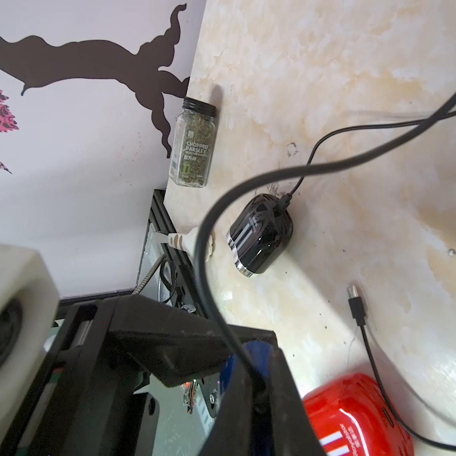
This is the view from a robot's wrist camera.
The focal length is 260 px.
Q1. Which one, the connector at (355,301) or the jar, is not the leftmost of the two?
A1. the connector

Q2. Trimming the picture from its right side, which would disappear sooner: the connector or the jar?
A2. the connector

Q3. Suppose a person claims the jar is closer to the lens than the connector. Is that person right or wrong?
A3. wrong

